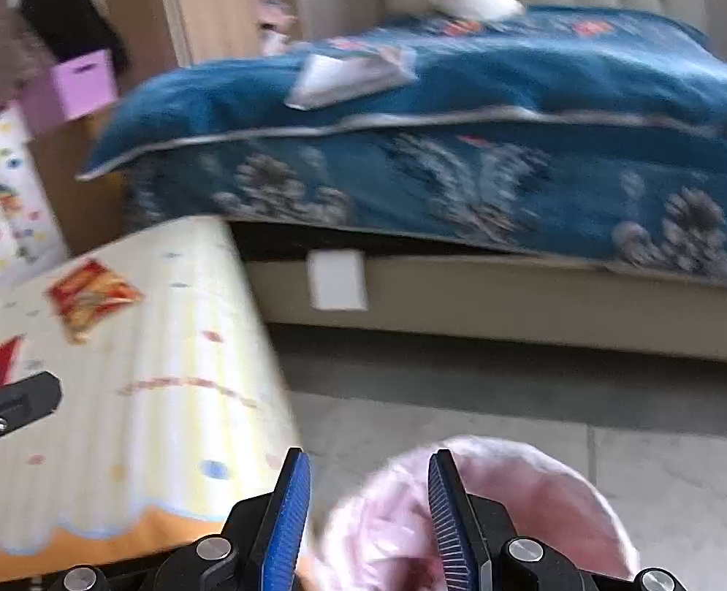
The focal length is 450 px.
[request] How far does the camera sit from the bin seen at column 611, row 537?
[reply] That's 29.6 centimetres.
[request] Camera-to-point at column 185, row 363 range?
[reply] Close to 33.5 centimetres.
[request] Give the depth of the point at column 340, row 98 relative to the camera.
[reply] Approximately 51.6 centimetres.
[request] Estimate the distance from the camera to the point at column 213, row 28.
[reply] I'd estimate 156.2 centimetres.
[request] How far back from the point at column 484, row 113 is the point at column 155, row 65 along the optical axis?
[reply] About 96.6 centimetres further away.
[request] How much is the distance from the point at column 484, row 113 to the point at column 155, row 65?
[reply] Looks like 151.2 centimetres.
[request] distance from camera to the point at column 74, row 532?
[reply] About 20.4 centimetres from the camera.
[request] What's the z-distance of the point at column 481, row 201 from the camera?
[reply] About 55.7 centimetres from the camera.
